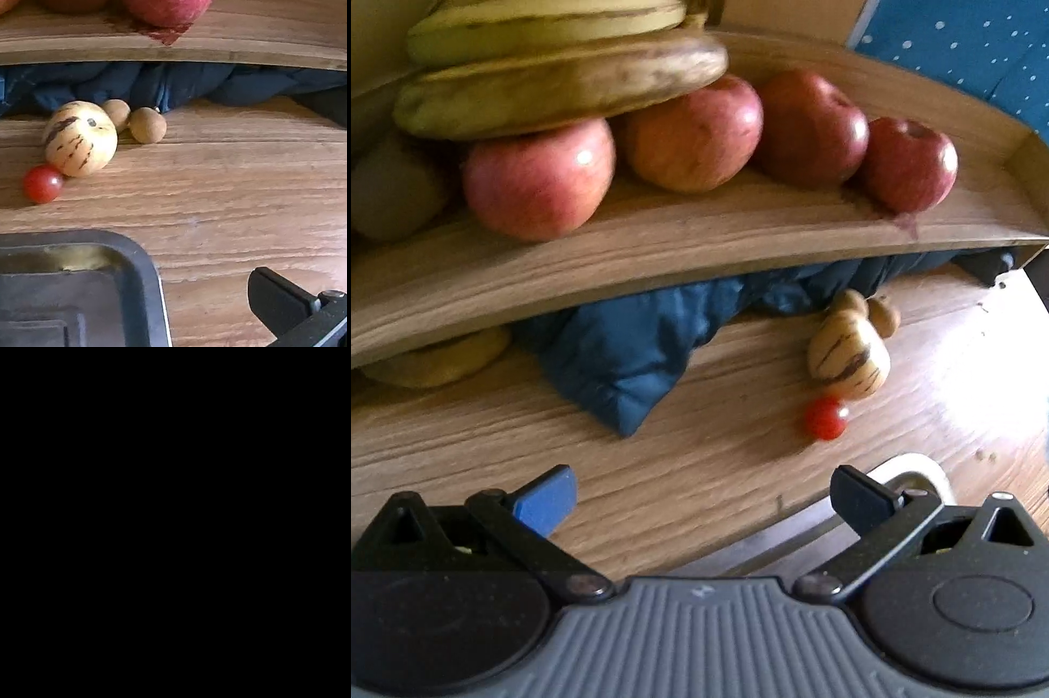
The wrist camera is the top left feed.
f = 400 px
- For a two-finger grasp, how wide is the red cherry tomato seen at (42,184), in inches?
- Approx. 1.0 in
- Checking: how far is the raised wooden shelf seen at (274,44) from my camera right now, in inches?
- Approx. 10.9 in
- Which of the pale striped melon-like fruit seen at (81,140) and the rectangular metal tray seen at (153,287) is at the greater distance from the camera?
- The pale striped melon-like fruit
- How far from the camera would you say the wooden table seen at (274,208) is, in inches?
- Approx. 10.3 in
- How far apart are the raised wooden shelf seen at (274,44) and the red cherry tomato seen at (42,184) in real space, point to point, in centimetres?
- Approx. 20.0 cm
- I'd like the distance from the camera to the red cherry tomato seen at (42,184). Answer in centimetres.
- Approx. 24.9 cm
